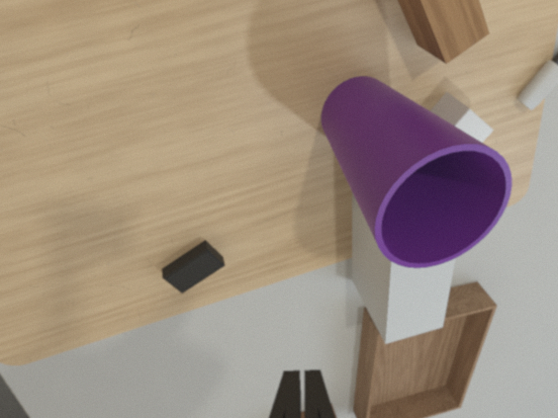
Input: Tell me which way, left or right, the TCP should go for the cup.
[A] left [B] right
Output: B
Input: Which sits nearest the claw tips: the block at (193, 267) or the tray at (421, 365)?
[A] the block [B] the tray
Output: A
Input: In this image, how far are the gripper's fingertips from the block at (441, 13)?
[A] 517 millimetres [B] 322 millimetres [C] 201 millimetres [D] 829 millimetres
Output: C
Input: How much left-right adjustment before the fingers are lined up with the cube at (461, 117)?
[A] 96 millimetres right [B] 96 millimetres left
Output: A
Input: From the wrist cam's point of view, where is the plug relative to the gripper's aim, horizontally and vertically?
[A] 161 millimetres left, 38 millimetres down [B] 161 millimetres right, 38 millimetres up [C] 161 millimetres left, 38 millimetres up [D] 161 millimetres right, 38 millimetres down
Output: B
